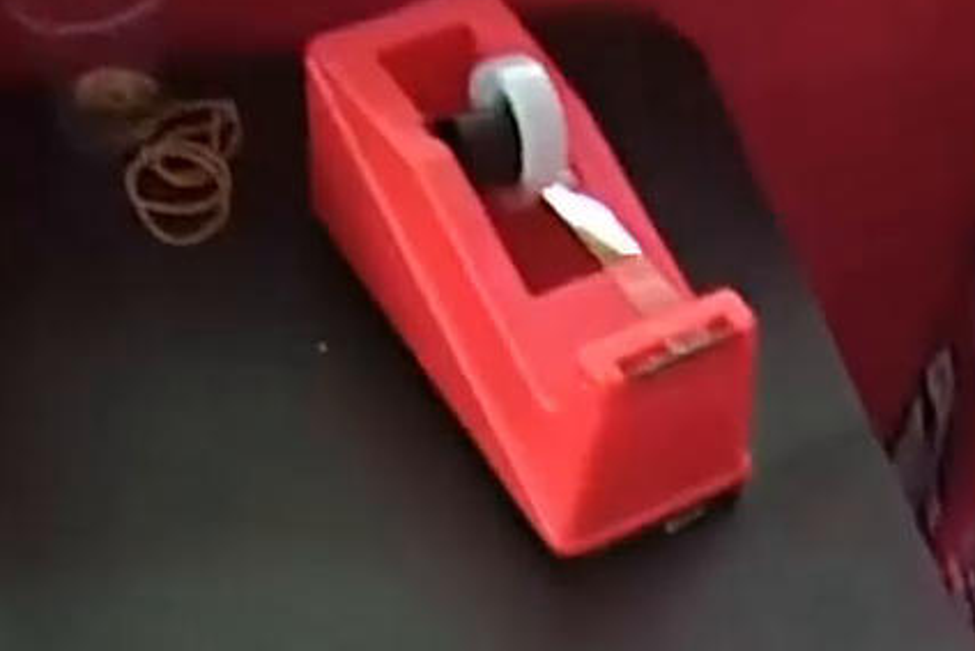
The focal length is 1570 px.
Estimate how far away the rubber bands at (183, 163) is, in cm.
50.4
